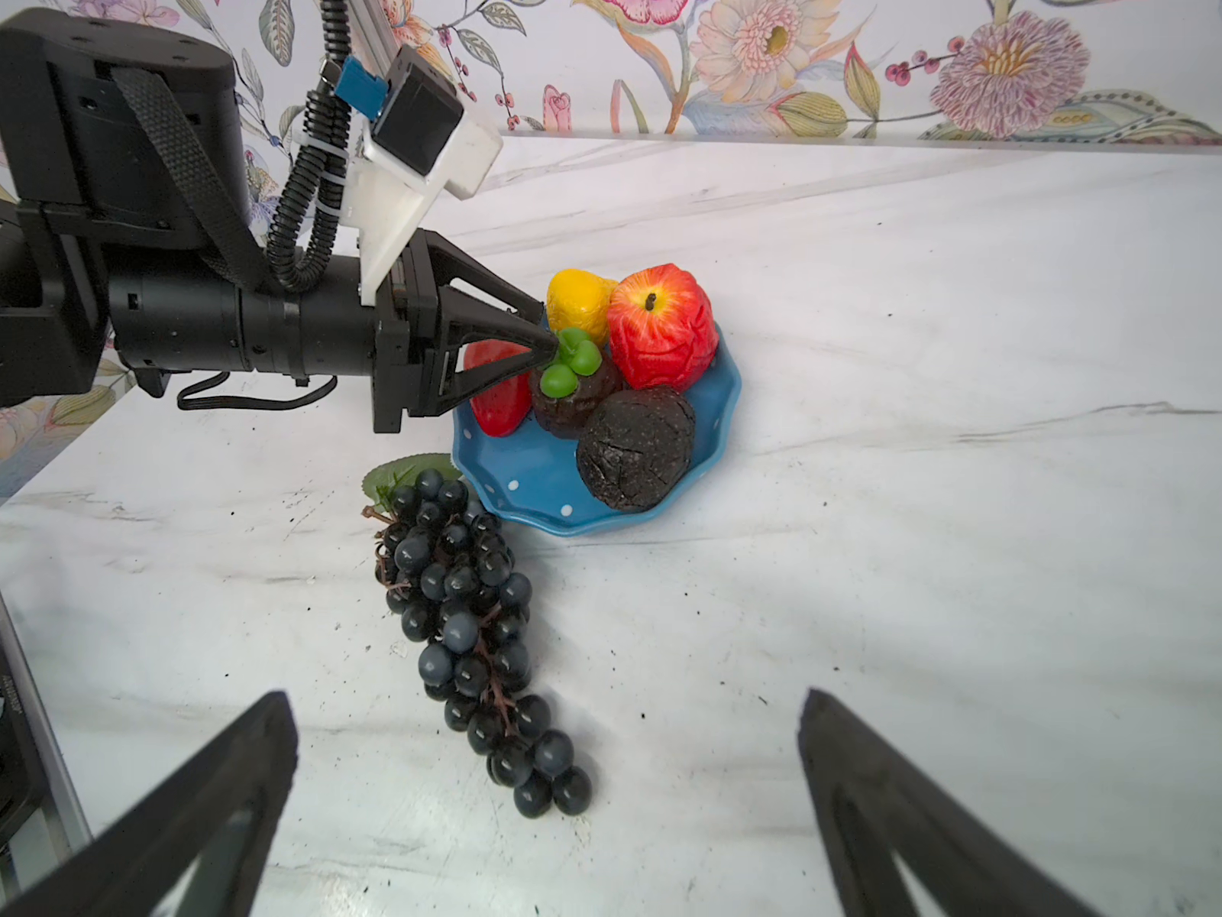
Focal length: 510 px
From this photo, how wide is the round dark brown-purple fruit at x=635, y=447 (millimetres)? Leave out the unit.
57
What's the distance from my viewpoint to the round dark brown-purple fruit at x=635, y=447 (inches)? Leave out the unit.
10.5
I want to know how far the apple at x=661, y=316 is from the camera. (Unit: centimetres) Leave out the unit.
29.8
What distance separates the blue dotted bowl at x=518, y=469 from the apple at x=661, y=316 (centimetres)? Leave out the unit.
13.1
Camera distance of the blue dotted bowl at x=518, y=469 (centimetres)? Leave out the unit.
34.9
